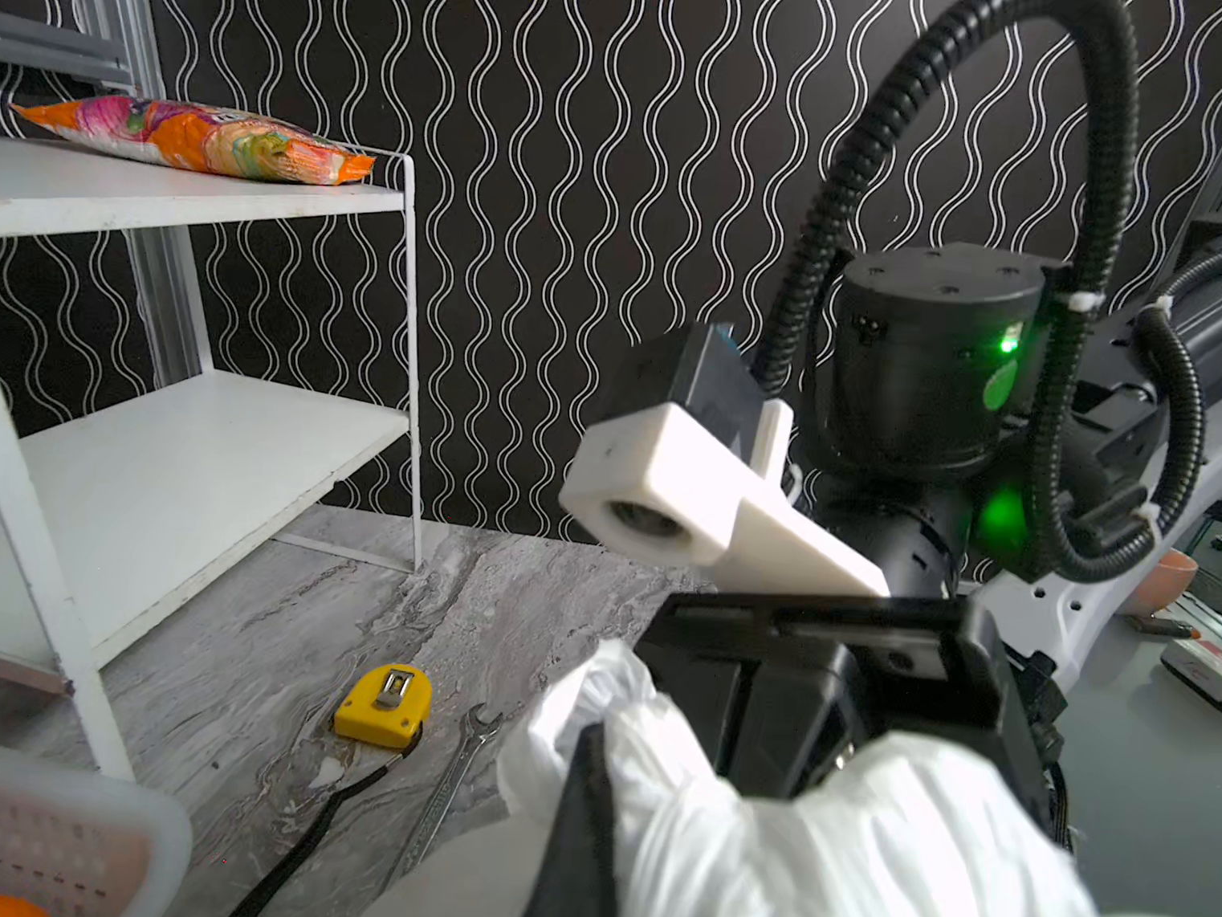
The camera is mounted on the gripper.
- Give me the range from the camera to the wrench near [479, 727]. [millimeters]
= 414
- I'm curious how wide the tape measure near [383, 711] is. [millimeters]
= 59
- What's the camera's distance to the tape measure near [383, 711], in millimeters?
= 388
